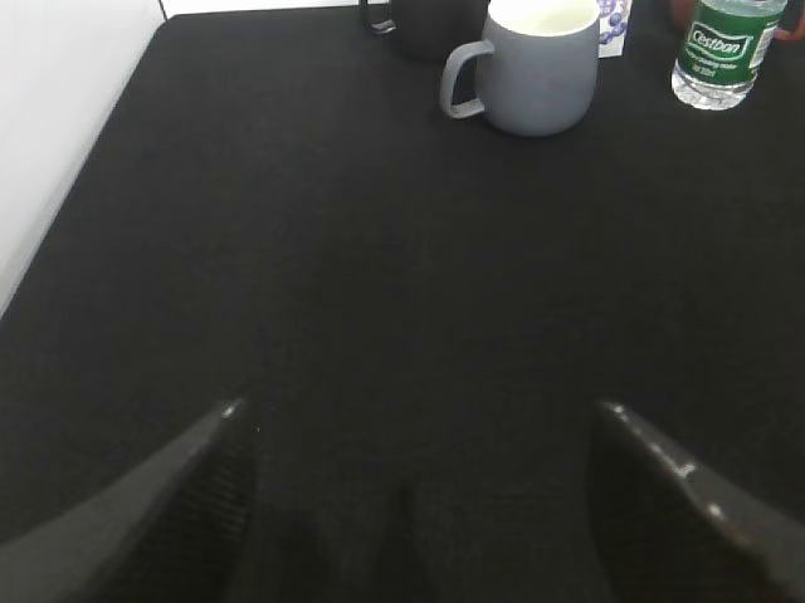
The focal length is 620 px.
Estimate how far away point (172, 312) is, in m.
0.37
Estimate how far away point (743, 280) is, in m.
0.37
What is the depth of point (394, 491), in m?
0.29
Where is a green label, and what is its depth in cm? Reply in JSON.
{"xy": [725, 47], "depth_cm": 44.7}
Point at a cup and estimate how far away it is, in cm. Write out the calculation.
Location: (537, 49)
Opposite edges: (444, 67), (596, 67)
Span in pixels = 596 - 444 = 152 px
Actual span ~ 11.1 cm
Depth = focal length * actual span / span in pixels = 620 * 11.1 / 152 = 45.3 cm
